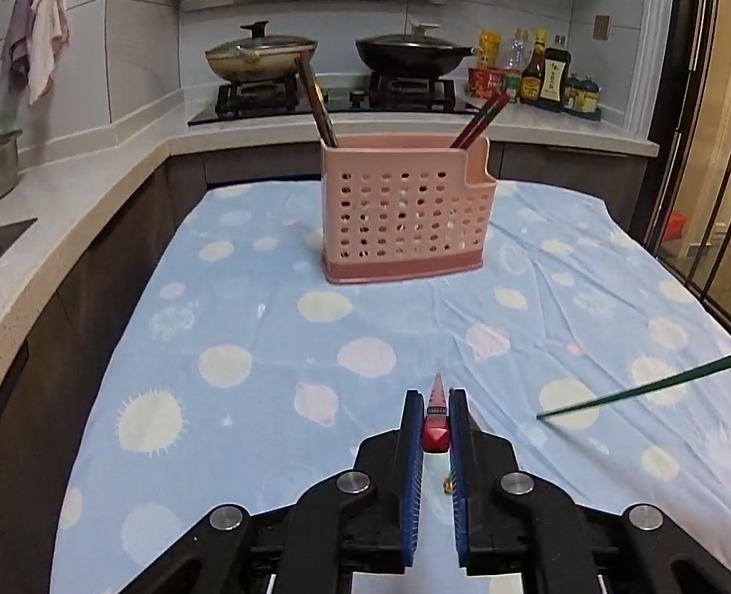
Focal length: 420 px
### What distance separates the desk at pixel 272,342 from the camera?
14.4 inches

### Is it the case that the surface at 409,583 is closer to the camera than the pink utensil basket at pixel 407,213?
yep

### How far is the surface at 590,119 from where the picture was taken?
44.6 inches

